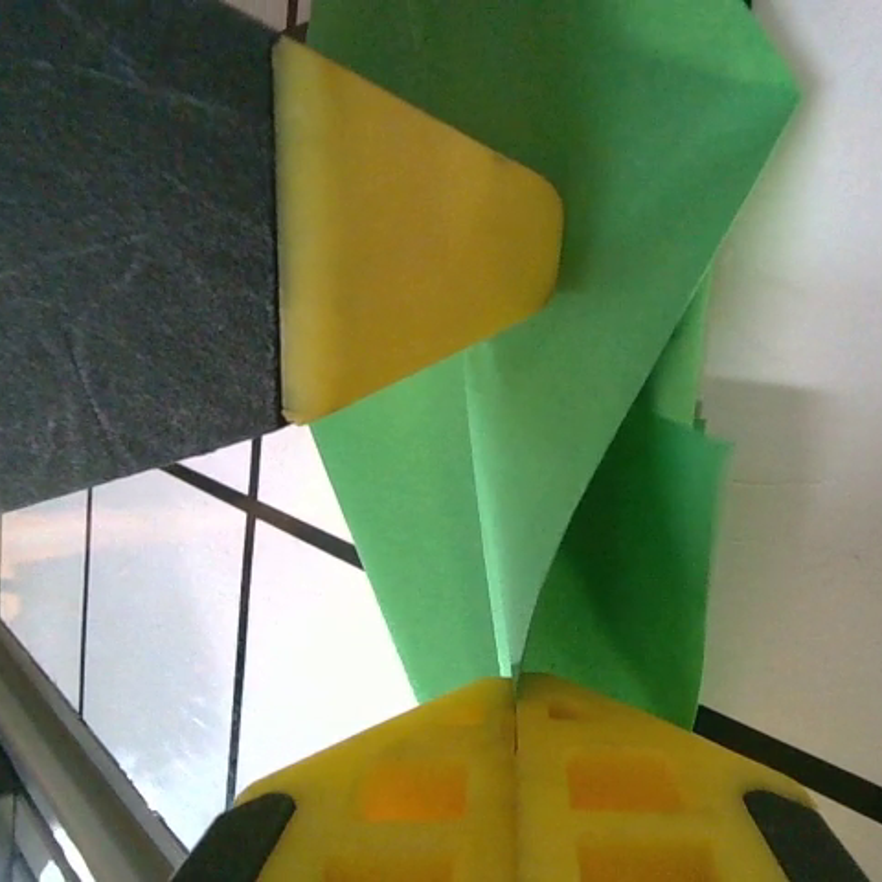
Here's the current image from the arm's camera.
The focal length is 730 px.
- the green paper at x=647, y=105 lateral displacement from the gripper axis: 0.016 m to the right.
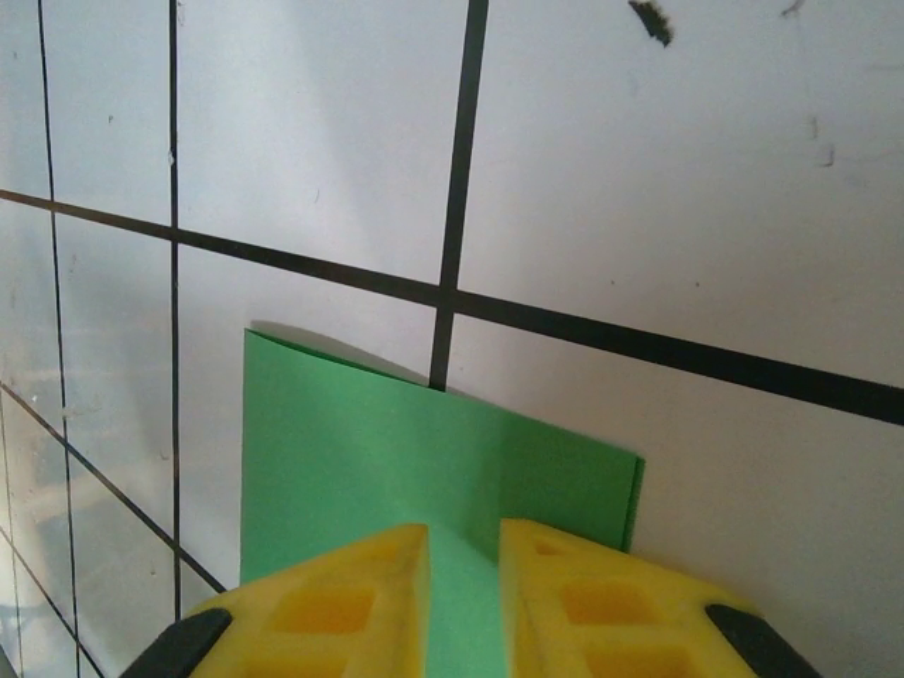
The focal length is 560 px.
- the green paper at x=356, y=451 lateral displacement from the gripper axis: 0.022 m to the left.
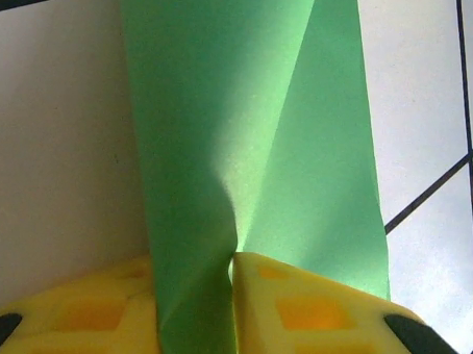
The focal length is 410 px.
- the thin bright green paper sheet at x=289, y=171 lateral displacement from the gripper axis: 0.024 m to the right.
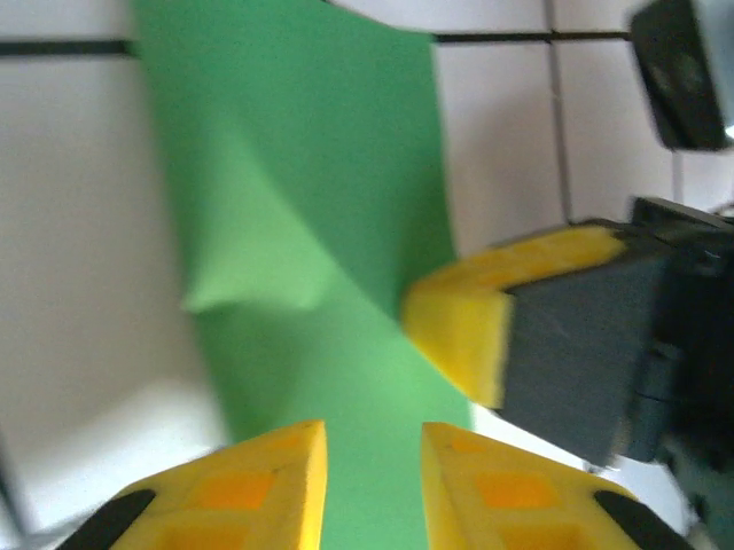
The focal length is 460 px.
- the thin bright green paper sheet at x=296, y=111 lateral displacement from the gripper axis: 0.020 m to the left.
